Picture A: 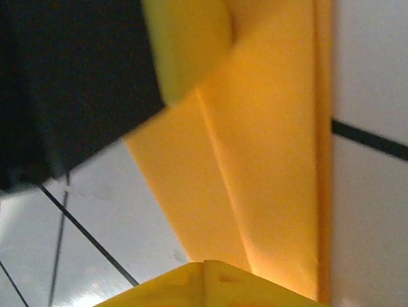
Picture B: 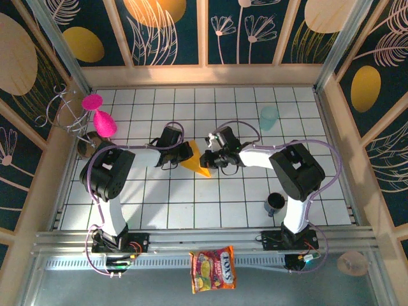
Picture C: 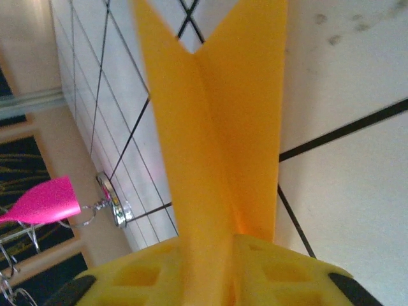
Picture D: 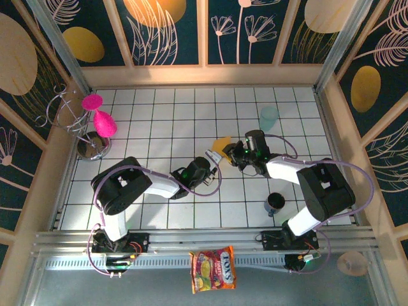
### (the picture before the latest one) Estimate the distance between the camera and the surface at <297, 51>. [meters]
roughly 0.103 meters

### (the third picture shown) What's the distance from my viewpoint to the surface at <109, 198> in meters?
roughly 0.557 meters

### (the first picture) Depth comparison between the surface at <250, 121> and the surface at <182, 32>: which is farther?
the surface at <250, 121>

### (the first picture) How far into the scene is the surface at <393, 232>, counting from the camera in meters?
roughly 0.087 meters

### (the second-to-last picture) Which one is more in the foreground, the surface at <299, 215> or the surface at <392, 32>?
the surface at <392, 32>

